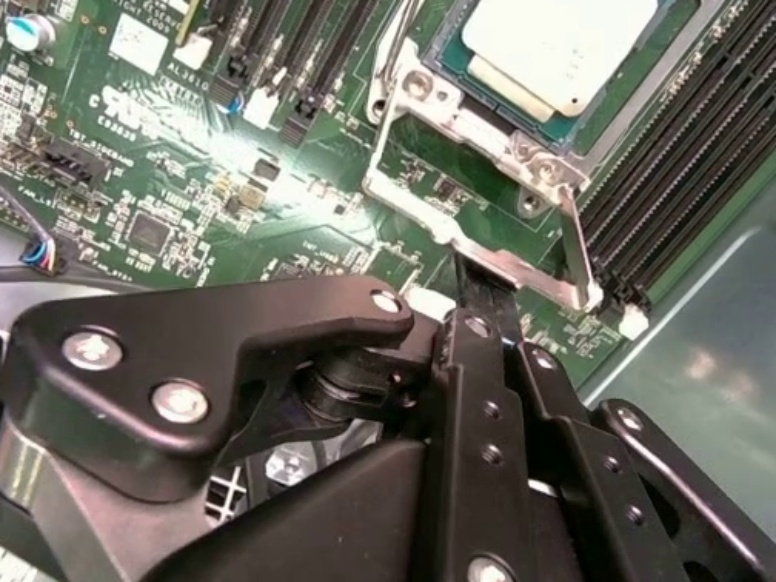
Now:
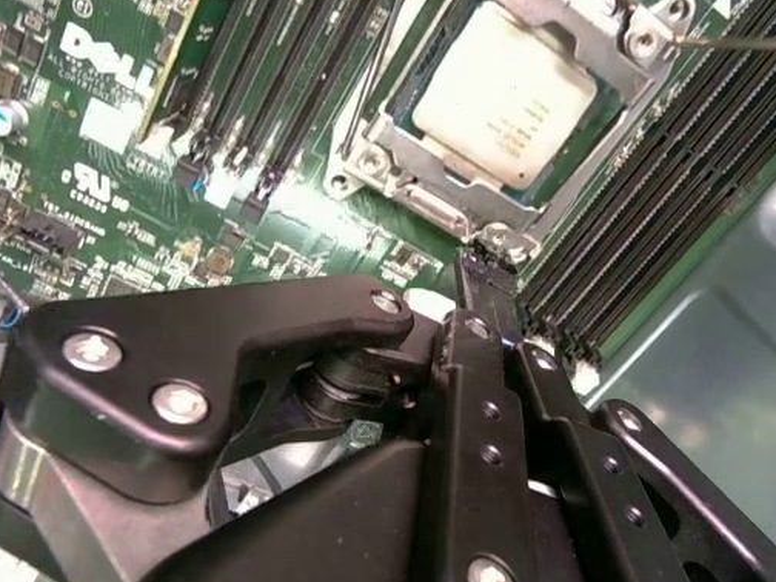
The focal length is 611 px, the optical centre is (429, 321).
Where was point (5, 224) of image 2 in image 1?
[28, 152]
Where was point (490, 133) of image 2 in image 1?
[543, 53]
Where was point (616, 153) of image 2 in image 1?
[672, 78]
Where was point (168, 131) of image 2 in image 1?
[206, 43]
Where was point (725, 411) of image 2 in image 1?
out of view
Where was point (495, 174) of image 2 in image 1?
[546, 100]
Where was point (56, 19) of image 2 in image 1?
out of view
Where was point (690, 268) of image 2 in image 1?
[744, 206]
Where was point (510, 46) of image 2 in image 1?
out of view
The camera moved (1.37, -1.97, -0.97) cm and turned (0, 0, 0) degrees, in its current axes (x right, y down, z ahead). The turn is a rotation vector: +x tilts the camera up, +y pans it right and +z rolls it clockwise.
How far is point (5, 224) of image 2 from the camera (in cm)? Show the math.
In image 1: (28, 152)
Lens distortion: small
Without the rotation = (28, 152) rotated by (0, 0, 0) degrees = (28, 152)
Disparity in y = 152 − 224 = -72 px
Pixels from centre = 152 − 321 = -169 px
Depth = (focal length × move down − pixels from centre × move ahead) / disparity = (611 × (-1.97) − (-169) × (-0.97)) / (-72) = (-1203.67 − 163.93) / (-72) = -1367.6 / (-72) = 19.0 cm
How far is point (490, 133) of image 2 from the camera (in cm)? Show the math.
In image 1: (543, 53)
Lens distortion: small
Without the rotation = (543, 53) rotated by (0, 0, 0) degrees = (543, 53)
Disparity in y = 53 − 133 = -80 px
Pixels from centre = 53 − 321 = -268 px
Depth = (focal length × move down − pixels from centre × move ahead) / disparity = (611 × (-1.97) − (-268) × (-0.97)) / (-80) = (-1203.67 − 259.96) / (-80) = -1463.63 / (-80) = 18.3 cm
